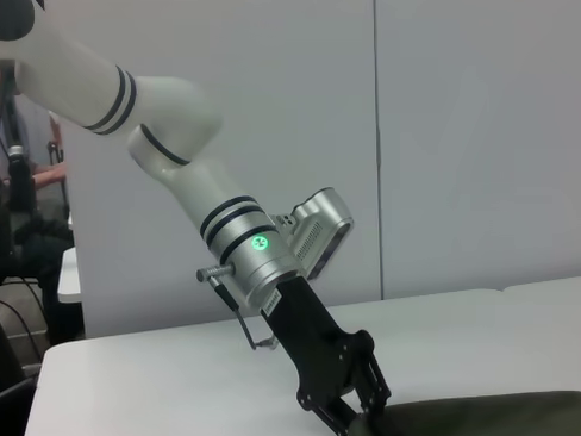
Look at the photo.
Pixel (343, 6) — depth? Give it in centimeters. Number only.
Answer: 87.8
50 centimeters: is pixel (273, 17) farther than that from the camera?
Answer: yes
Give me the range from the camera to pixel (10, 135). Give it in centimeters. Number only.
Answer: 208.0
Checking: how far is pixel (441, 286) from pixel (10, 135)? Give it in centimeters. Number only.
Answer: 151.0
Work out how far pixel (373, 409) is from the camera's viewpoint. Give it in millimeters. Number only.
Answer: 539
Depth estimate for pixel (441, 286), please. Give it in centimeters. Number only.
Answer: 100.9
